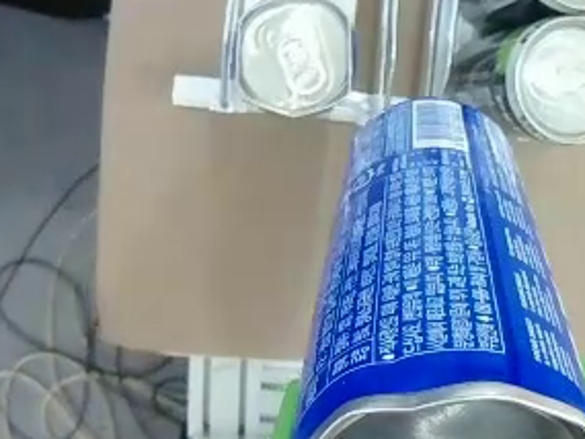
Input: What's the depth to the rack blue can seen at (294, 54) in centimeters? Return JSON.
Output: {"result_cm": 29.4}
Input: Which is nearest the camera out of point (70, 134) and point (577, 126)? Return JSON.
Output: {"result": "point (577, 126)"}
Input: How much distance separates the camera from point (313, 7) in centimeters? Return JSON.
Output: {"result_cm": 29.0}
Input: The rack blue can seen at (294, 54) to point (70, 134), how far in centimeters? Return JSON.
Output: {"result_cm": 115.9}
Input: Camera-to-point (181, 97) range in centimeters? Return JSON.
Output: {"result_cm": 43.7}
